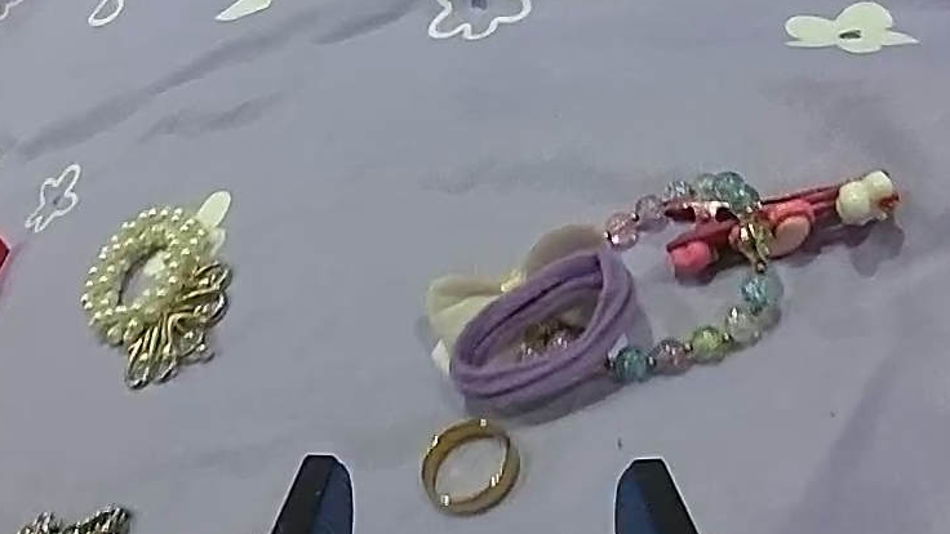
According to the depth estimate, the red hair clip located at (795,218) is 178 mm from the camera.
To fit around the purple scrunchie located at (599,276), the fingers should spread 28 mm.
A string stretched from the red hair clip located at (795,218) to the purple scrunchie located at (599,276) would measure 50 mm.
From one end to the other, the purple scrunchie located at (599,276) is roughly 49 mm.
